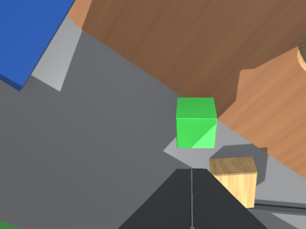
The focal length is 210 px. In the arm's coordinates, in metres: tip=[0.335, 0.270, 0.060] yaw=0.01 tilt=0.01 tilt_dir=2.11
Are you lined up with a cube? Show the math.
Cube: pixel (195, 122)
Where the gripper would land: (191, 143)
Gap right in the picture ≈ 0.003 m
Gap up in the picture ≈ 0.017 m
Picture right, in the arm's axes = (cos(yaw), sin(yaw)) = (cos(0.01), sin(0.01)) = (1.000, 0.010)
Picture up, in the arm's axes = (-sin(yaw), cos(yaw)) = (-0.010, 1.000)
Move = gap right × picture right + gap up × picture up = 0.003 × (1.000, 0.010) + 0.017 × (-0.010, 1.000) = (0.003, 0.017) m
Target = tip + move = (0.335, 0.270) + (0.003, 0.017) = (0.338, 0.287) m
Length of the move = √(0.003² + 0.017²) = 0.017 m
Lined up (within 0.02 m)? 0.017 < 0.02, so yes
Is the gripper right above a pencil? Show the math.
Pencil: pixel (298, 211)
Where the gripper would land: (191, 143)
Gap right in the picture ≈ 0.106 m
Gap up in the picture ≈ -0.113 m
Picture right, in the arm's axes = (cos(yaw), sin(yaw)) = (cos(0.01), sin(0.01)) = (1.000, 0.010)
Picture up, in the arm's axes = (-sin(yaw), cos(yaw)) = (-0.010, 1.000)
Move = gap right × picture right + gap up × picture up = 0.106 × (1.000, 0.010) + (-0.113) × (-0.010, 1.000) = (0.107, -0.112) m
Target = tip + move = (0.335, 0.270) + (0.107, -0.112) = (0.442, 0.158) m
Length of the move = √(0.107² + (-0.112)²) = 0.155 m
Lined up (within 0.02 m)? 0.155 ≥ 0.02, so no
